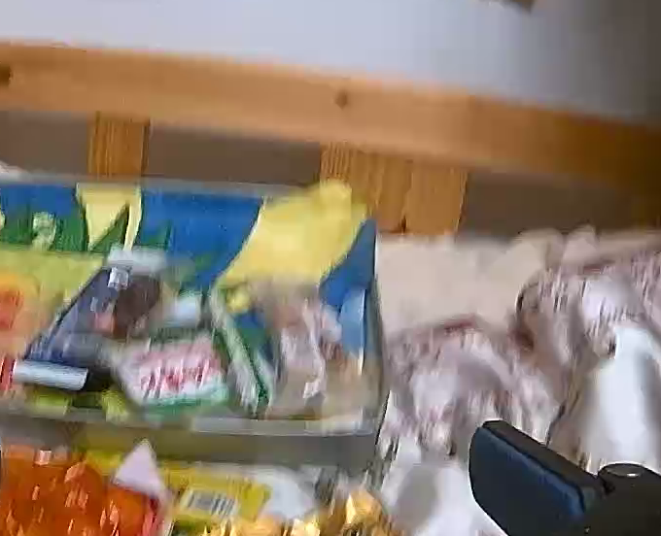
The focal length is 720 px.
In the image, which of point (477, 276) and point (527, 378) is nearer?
point (527, 378)

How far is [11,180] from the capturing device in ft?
1.86

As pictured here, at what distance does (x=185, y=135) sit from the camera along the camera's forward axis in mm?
572

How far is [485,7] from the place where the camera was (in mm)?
602

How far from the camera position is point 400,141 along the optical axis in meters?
0.57

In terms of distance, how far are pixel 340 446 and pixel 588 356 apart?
14.4 centimetres

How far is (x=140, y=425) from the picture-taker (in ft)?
1.19

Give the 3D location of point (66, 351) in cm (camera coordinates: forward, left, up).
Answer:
(40.3, 15.3, -4.9)

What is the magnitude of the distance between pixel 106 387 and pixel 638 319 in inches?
12.04

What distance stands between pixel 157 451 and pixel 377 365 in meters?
0.14

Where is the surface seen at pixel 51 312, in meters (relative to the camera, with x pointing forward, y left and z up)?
(0.439, 0.177, -0.029)

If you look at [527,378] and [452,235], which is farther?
[452,235]

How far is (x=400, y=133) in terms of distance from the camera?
22.33 inches

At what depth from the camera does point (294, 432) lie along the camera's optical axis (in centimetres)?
36.7

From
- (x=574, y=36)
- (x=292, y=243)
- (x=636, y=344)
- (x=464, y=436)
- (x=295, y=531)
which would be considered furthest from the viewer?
(x=574, y=36)

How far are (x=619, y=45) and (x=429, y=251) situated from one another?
0.919 feet

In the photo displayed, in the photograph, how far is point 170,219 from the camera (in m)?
0.56

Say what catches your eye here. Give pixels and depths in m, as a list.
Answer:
- orange packet [61, 519]: 0.307 m
